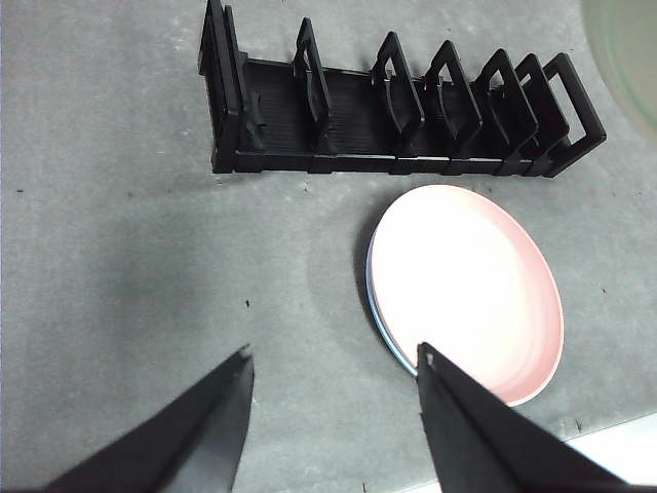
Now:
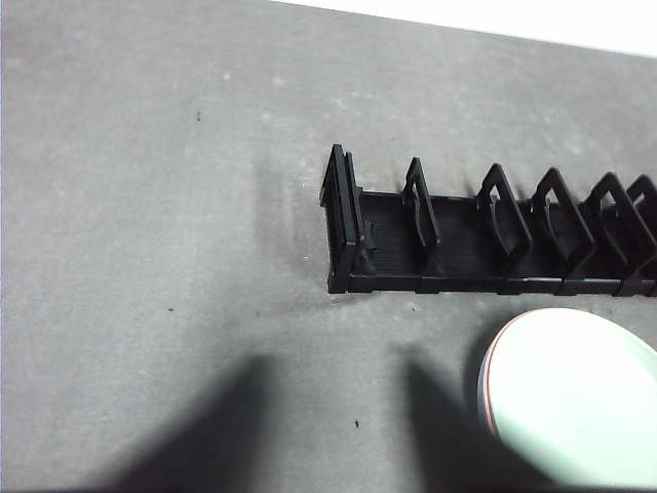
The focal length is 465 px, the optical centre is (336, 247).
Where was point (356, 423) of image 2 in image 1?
[247, 303]
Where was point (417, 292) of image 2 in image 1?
[309, 172]
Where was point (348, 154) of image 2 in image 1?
[227, 8]
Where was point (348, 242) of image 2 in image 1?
[230, 112]
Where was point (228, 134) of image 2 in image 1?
out of view
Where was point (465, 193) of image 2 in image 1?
[360, 68]
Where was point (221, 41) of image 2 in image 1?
out of view
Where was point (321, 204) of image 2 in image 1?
[200, 72]
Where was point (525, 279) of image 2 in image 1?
[415, 158]
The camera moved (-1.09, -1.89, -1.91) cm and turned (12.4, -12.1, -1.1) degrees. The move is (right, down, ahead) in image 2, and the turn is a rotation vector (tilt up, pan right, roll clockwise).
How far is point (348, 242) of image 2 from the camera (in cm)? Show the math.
Match in image 1: (230, 112)
Lens distortion: small
With the camera's turn undone = (230, 112) rotated by (-12.4, 12.1, 1.1) degrees = (334, 217)
Shift in y = 217 - 242 = -25 px
Pixels from centre = 217 - 247 = -30 px
Depth = (focal length · move down - pixels from centre · move ahead) / shift = (465 · (-1.89) - (-30) · (-1.91)) / (-25) = (-878.85 - 57.3) / (-25) = -936.15 / (-25) = 37.4 cm
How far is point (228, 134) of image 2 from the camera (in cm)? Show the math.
Match in image 1: out of view, so can't triangulate
Depth ≈ 53.0 cm
